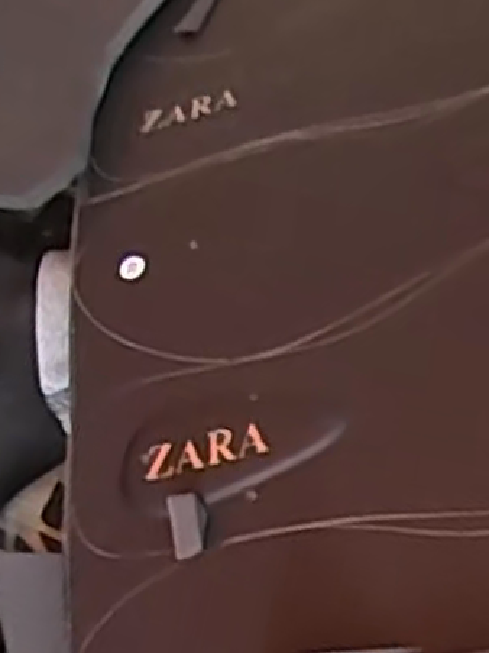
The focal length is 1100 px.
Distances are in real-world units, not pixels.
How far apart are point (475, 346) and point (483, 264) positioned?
0.105ft

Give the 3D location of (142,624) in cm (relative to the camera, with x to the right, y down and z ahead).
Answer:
(-3.3, 9.7, 35.2)

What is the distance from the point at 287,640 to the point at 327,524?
0.038 metres

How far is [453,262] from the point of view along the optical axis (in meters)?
0.367

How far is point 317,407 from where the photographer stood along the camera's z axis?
36.4cm

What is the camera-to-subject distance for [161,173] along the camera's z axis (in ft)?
1.530

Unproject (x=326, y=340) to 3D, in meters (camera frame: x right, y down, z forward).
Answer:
(0.028, 0.005, 0.376)

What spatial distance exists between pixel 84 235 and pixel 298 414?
0.141 meters

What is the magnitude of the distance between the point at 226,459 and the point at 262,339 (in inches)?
1.86

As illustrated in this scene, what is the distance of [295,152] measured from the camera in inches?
17.39

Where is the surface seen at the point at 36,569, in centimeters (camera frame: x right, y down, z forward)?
(-7.7, 9.0, 40.2)

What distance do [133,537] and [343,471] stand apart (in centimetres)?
7.6

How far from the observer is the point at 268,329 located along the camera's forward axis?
0.392 m

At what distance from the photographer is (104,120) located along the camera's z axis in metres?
0.497

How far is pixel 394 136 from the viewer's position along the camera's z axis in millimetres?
421

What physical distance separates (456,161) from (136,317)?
13.2cm

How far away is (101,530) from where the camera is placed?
14.79 inches

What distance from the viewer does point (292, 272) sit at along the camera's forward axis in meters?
0.403
